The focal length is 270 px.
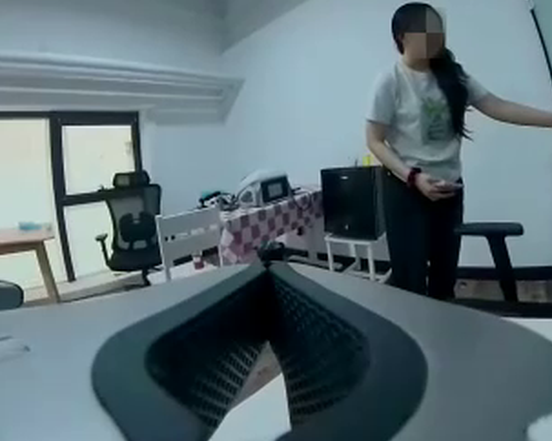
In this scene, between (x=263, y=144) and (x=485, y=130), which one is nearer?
(x=485, y=130)

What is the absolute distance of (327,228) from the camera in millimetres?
2084

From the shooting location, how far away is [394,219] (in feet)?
3.752

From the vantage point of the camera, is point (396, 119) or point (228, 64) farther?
point (228, 64)

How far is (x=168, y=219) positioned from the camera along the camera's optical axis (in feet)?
4.624

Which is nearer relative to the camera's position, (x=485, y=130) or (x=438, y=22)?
(x=438, y=22)

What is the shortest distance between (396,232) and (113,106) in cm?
285.2

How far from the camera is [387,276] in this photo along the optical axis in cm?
212.5

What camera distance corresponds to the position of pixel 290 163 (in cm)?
271.3

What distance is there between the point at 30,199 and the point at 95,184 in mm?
689

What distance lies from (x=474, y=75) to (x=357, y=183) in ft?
3.578

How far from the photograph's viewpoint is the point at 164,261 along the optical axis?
1424 millimetres

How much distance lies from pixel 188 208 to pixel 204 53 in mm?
1960

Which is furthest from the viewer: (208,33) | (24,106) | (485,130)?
(208,33)

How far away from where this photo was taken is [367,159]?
200.7 cm

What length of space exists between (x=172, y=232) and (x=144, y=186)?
134.2 centimetres

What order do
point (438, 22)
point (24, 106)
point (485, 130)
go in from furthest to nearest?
point (24, 106), point (485, 130), point (438, 22)

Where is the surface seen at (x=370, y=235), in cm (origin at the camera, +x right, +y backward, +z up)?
(63.5, -185.2, -12.3)

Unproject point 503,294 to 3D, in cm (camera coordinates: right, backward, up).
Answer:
(81.3, -87.2, -32.4)

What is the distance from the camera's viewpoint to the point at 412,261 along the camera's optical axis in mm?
1139

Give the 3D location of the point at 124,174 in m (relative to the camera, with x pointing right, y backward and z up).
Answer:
(-1.456, -2.427, 0.378)

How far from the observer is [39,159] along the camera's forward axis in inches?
86.14

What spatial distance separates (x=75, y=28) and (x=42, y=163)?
4.657 feet
